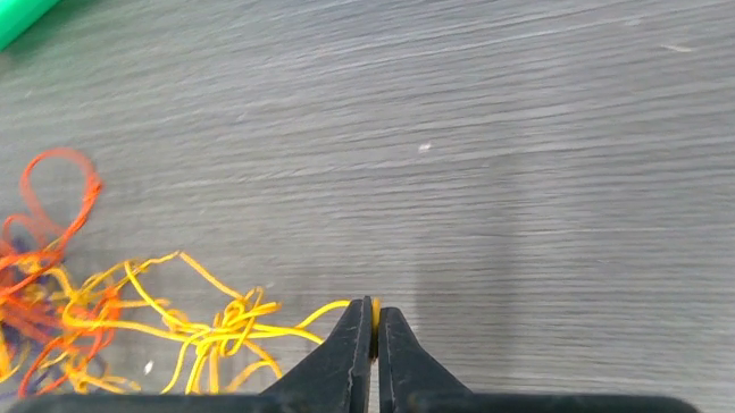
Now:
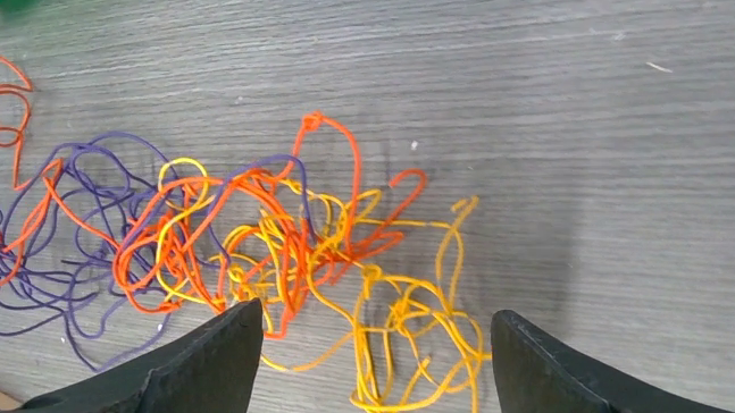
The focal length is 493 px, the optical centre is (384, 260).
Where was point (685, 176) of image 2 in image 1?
[720, 155]
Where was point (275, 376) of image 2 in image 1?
hidden
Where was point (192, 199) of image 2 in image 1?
moved
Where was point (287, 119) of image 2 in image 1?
[291, 133]
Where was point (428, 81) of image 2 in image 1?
[437, 82]
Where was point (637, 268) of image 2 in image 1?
[679, 258]
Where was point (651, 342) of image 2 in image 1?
[705, 341]
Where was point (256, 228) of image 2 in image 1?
moved
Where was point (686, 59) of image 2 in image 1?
[706, 38]
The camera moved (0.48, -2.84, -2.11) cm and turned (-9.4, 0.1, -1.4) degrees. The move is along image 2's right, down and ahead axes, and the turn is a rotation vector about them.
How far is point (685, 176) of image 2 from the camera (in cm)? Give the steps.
Same point in image 1: (720, 155)
Lens distortion: small
With the camera's turn undone = (720, 155) rotated by (9.4, -0.1, 1.4) degrees = (739, 76)
Parallax in y = 76 − 176 = -100 px
Pixels from centre = 76 − 260 = -184 px
Depth = (focal length × move down − pixels from centre × move ahead) ÷ parallax = (493 × (-2.84) − (-184) × (-2.11)) ÷ (-100) = (-1400.12 − 388.24) ÷ (-100) = -1788.36 ÷ (-100) = 17.9 cm
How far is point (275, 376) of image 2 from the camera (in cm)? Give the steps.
Same point in image 1: hidden, so can't triangulate
Depth by eye ≈ 24.9 cm
